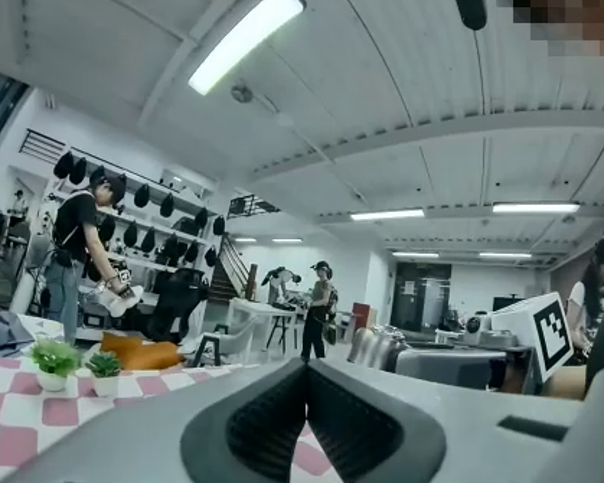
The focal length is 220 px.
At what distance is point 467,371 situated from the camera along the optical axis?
0.118m

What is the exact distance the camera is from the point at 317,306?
2.933 meters

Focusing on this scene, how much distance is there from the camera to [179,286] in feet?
5.644

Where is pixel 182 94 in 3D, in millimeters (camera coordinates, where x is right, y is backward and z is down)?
(-1323, -2016, -1662)

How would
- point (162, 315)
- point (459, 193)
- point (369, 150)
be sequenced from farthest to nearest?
point (459, 193)
point (369, 150)
point (162, 315)

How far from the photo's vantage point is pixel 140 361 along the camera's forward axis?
3.904ft

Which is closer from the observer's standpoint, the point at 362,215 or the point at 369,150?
the point at 369,150

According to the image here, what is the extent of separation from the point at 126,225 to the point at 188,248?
740 mm

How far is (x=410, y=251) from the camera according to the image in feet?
16.606

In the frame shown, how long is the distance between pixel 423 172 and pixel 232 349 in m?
3.028

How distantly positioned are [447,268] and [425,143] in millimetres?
4316

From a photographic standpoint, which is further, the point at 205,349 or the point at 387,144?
the point at 387,144

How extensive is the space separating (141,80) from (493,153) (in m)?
3.983

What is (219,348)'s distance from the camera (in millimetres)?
1351

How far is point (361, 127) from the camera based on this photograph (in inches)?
87.12

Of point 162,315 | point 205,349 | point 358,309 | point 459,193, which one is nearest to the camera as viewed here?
point 205,349

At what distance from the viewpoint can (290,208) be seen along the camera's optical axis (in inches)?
176.03

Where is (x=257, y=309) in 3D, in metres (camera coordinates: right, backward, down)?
(-0.548, -2.556, 0.829)

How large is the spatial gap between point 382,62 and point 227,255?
18.129 ft

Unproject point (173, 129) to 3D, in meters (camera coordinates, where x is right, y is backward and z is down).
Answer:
(-1.783, -2.631, -1.598)

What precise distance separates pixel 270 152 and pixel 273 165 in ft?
1.073

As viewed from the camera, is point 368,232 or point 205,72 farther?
point 368,232

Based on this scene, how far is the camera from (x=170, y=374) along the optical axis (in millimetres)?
460
